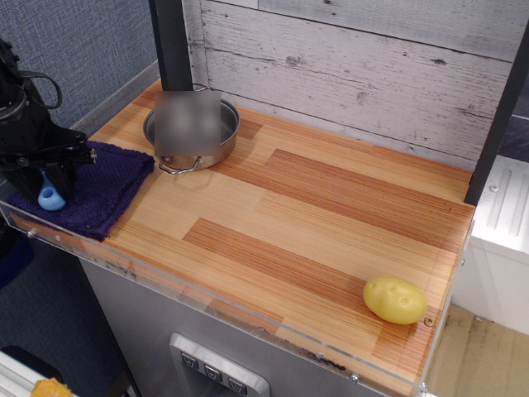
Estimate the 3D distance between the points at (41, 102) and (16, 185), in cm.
7.7
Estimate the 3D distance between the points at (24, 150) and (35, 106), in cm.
3.7
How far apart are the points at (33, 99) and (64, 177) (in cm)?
6.9
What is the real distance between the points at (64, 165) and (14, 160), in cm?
4.3
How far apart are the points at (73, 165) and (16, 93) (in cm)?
7.5
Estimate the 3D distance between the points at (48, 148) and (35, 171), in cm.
5.9
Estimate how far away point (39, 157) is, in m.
0.432
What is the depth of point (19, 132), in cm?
39.5
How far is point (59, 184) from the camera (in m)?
0.440
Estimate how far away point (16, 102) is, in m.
0.380
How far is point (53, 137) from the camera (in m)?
0.420
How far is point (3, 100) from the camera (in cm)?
37.4
